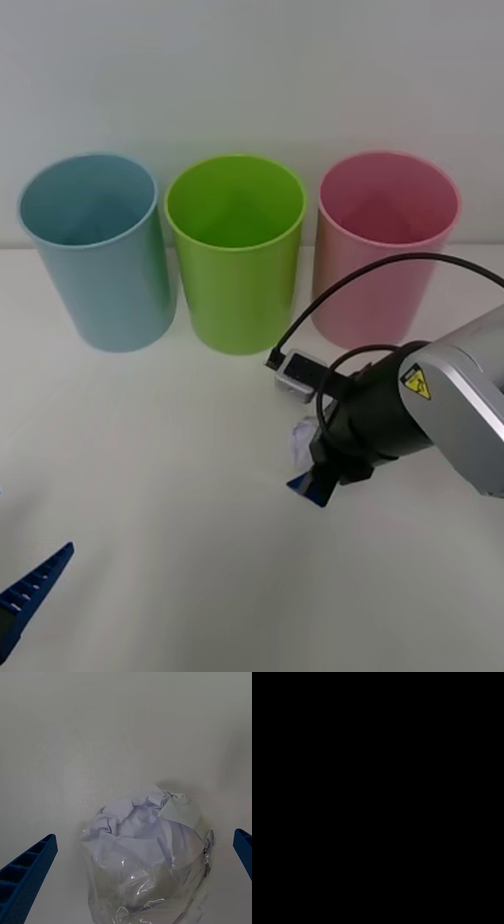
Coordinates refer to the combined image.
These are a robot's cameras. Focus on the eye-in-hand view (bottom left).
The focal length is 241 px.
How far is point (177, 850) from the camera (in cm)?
10.0
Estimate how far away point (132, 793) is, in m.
0.17
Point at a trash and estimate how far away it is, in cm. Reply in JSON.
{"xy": [146, 866], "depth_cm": 9.9}
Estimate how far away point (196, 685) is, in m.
0.17
